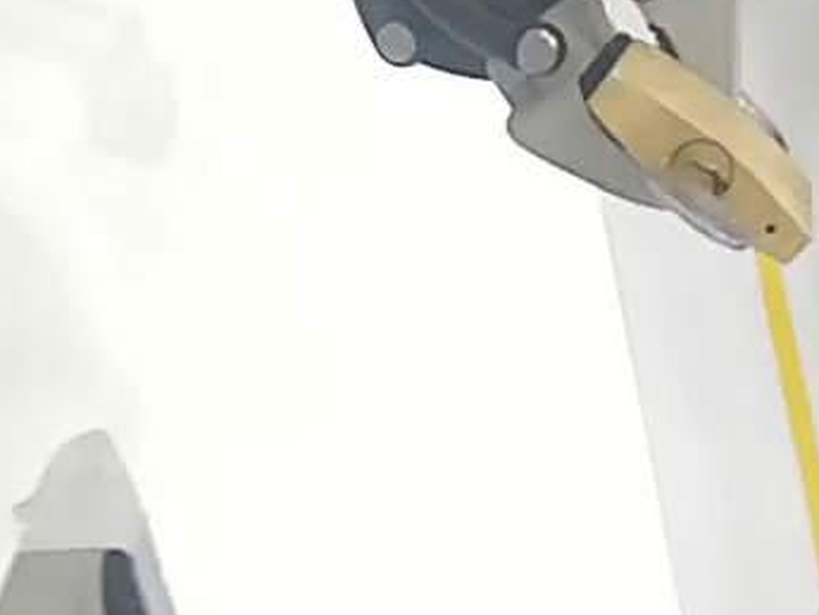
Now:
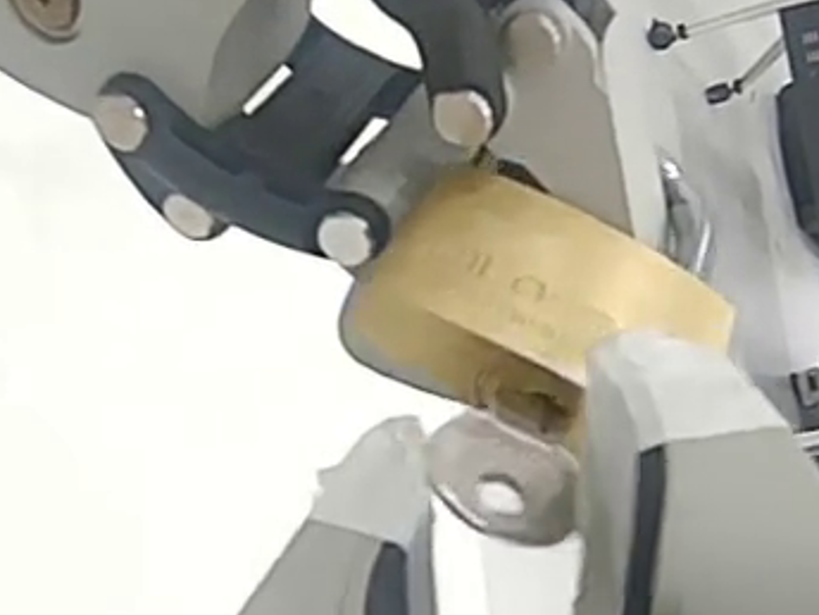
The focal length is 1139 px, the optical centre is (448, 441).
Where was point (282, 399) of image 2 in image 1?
[441, 240]
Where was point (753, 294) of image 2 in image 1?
out of view
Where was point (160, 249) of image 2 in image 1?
[329, 118]
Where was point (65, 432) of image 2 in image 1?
[267, 272]
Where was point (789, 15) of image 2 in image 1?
out of view
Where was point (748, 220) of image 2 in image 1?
out of view
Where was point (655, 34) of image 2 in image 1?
out of view
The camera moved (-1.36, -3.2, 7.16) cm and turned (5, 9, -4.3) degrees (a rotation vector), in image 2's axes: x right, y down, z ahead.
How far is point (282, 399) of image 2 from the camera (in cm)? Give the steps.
In image 1: (441, 240)
Lens distortion: small
Without the rotation = (441, 240) rotated by (-5, -9, 4.3) degrees = (273, 333)
Disparity in y = 333 - 399 = -66 px
Pixels from centre = 333 - 441 = -108 px
Depth = (focal length · move down - pixels from centre · move ahead) / disparity = (1139 · (-3.2) - (-108) · 7.16) / (-66) = (-3644.8 - (-773.28)) / (-66) = -2871.52 / (-66) = 43.5 cm
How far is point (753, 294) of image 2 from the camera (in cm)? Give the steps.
In image 1: out of view, so can't triangulate
Estimated depth ≈ 314.3 cm
